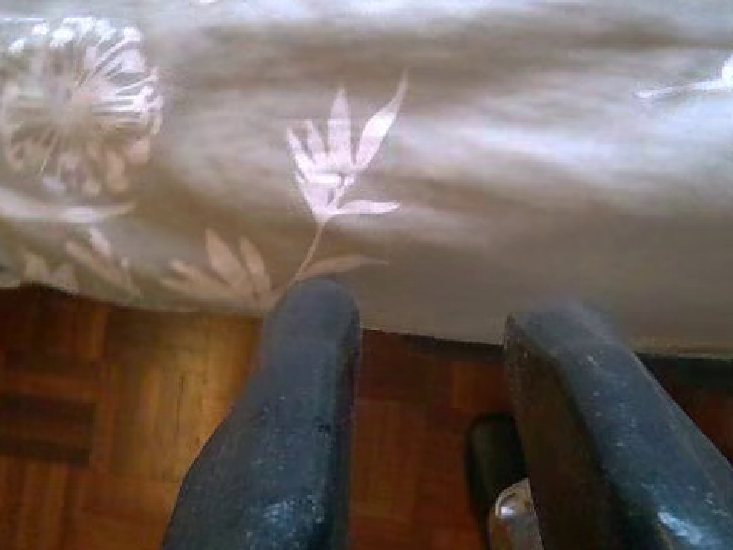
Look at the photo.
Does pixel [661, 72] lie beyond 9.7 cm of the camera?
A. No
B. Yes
B. Yes
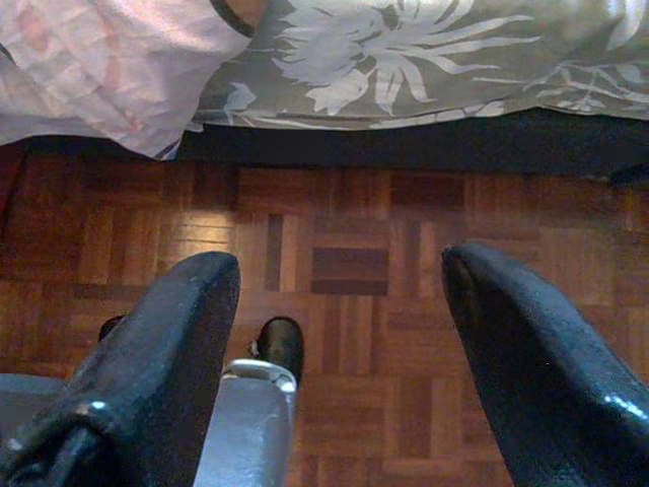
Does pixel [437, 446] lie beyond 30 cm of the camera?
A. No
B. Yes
B. Yes
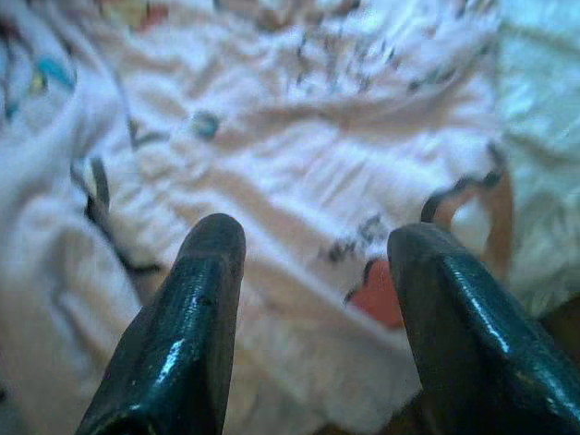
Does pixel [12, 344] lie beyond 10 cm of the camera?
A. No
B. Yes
B. Yes
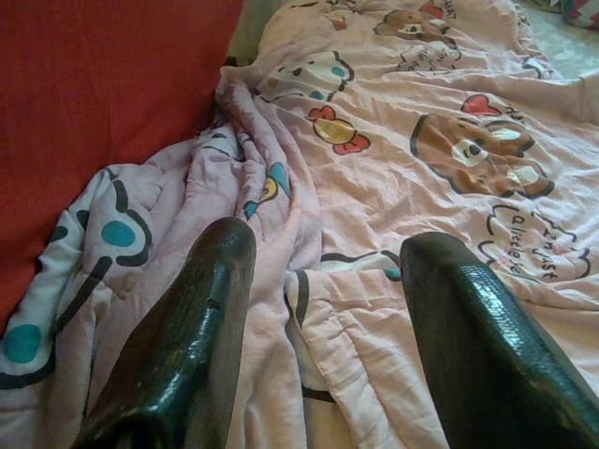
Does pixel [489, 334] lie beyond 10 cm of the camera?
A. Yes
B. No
B. No
